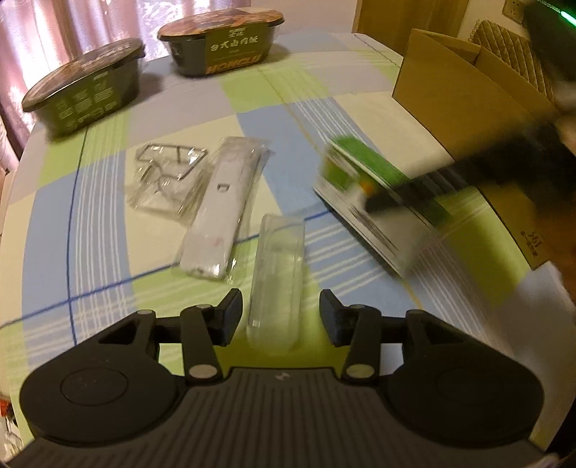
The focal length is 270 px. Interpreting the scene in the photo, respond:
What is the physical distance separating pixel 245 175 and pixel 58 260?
21.1 cm

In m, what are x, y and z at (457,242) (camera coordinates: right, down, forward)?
(0.181, 0.013, 0.236)

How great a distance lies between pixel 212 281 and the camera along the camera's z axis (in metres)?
0.205

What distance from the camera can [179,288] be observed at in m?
0.199

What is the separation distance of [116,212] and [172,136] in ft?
0.379

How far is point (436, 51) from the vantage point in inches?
9.62

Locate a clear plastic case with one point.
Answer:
(278, 277)

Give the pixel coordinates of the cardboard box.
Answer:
(468, 118)

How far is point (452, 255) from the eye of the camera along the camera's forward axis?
0.744 ft

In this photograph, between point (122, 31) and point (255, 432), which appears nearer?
point (255, 432)

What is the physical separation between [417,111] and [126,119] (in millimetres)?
418

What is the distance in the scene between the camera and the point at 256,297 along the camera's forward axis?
0.623 ft

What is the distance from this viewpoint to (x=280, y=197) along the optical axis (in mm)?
251

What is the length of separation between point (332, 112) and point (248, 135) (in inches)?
4.75

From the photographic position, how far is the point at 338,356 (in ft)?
0.587

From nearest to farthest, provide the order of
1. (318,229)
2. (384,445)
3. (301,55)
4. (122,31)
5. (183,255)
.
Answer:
(384,445), (183,255), (318,229), (301,55), (122,31)

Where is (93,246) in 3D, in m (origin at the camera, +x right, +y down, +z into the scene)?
(-0.181, 0.017, 0.210)

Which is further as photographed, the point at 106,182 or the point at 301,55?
the point at 301,55

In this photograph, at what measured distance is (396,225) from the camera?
17.8cm

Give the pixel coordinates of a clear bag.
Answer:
(223, 212)
